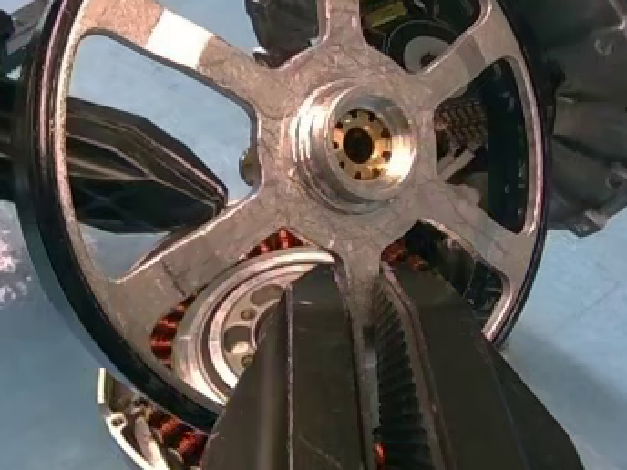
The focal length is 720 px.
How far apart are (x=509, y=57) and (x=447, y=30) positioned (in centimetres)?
1.2

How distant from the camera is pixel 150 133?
0.16 m

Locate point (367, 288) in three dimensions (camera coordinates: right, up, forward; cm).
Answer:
(0.7, -0.7, 9.9)

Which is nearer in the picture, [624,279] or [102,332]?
[102,332]

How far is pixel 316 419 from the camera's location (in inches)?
2.68

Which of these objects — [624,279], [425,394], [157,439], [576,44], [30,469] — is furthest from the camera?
[624,279]

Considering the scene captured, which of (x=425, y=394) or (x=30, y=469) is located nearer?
(x=425, y=394)

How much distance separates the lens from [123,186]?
0.16 meters

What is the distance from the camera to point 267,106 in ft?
0.32

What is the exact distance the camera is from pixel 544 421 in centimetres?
7.1

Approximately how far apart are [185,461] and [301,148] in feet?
0.27

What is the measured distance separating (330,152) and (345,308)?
0.080ft

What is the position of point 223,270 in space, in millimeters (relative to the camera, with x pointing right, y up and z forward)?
(-12, -5, 93)

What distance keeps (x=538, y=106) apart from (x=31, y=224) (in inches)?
3.51

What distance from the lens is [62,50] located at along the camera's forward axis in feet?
0.28

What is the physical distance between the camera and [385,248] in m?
0.11

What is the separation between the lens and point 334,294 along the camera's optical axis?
8.8cm

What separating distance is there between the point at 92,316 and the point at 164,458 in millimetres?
69

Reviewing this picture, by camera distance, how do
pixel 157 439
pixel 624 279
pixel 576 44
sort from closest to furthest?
1. pixel 576 44
2. pixel 157 439
3. pixel 624 279

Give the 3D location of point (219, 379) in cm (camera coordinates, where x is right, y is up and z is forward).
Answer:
(-1.3, -2.0, 10.1)

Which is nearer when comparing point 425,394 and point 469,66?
point 425,394

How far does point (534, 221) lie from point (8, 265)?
0.18m

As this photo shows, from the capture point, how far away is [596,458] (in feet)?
0.58
